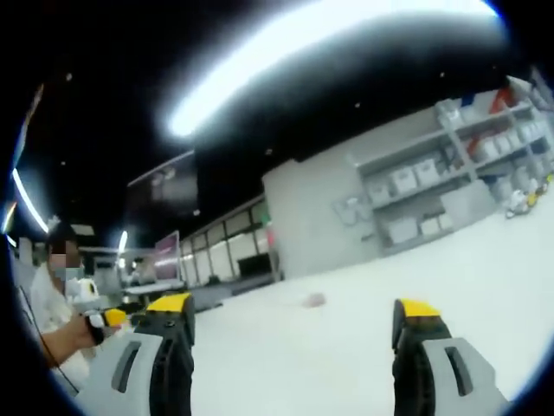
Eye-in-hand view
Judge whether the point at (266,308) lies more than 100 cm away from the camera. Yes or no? No.
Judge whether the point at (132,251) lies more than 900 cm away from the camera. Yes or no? No.
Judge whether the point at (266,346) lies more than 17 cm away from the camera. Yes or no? Yes.
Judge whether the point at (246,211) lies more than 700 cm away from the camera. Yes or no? No.
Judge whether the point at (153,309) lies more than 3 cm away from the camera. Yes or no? Yes.
